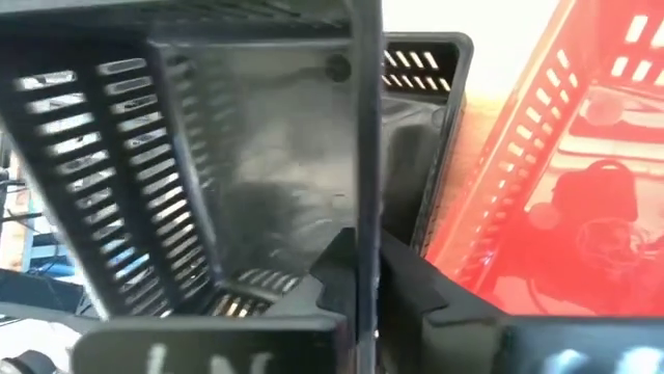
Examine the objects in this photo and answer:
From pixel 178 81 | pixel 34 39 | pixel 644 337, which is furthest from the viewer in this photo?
pixel 178 81

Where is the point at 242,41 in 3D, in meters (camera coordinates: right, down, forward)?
(-0.037, -0.061, 0.142)

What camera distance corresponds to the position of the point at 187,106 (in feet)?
0.53

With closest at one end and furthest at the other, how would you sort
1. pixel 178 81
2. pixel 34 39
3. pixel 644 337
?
pixel 644 337, pixel 34 39, pixel 178 81

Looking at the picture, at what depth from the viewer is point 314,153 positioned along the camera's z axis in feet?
0.50

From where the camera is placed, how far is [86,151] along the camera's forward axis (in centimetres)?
14.1

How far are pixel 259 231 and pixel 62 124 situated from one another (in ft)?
0.32

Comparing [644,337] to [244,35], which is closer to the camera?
[644,337]

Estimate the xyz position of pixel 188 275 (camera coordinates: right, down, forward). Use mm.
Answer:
(-81, 51, 192)

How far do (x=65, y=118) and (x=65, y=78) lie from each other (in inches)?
0.62

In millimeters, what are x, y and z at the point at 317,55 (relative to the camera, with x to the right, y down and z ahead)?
(-5, -52, 136)

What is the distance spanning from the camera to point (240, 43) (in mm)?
142

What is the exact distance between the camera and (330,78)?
137mm

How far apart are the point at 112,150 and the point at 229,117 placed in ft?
0.17

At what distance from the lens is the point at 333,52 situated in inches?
5.23

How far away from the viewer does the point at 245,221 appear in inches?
7.12

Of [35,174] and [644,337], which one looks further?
[35,174]

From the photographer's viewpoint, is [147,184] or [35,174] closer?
[35,174]

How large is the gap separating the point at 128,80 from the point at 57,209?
62mm

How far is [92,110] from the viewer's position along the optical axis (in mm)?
141

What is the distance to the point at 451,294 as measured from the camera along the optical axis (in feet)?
0.21

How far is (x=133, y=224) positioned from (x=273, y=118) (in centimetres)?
8.5
